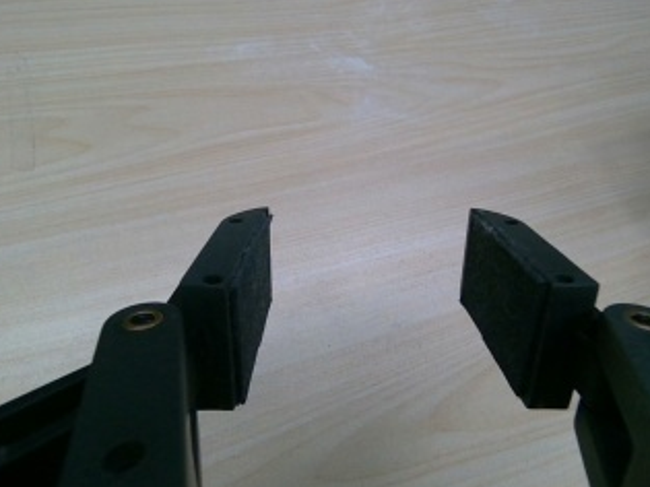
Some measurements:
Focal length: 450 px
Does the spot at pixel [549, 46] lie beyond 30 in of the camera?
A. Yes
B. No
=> B
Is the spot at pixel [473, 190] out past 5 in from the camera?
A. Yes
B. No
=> A
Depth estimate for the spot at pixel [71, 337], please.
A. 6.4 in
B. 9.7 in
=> A
